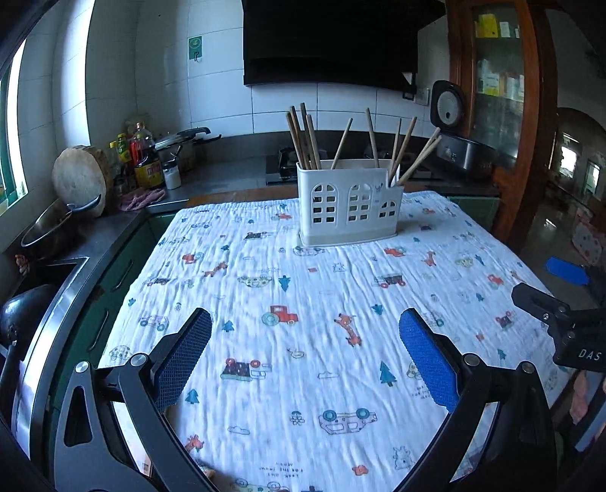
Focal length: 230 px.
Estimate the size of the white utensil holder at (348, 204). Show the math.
True size ≈ 15.8 cm
Edge pixels: (349, 159), (352, 243)
Size in the image = √((352 - 349)² + (243 - 159)²) = 84 px
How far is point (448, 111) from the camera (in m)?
0.97
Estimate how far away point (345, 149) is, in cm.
117.5
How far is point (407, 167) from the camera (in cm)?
95.9
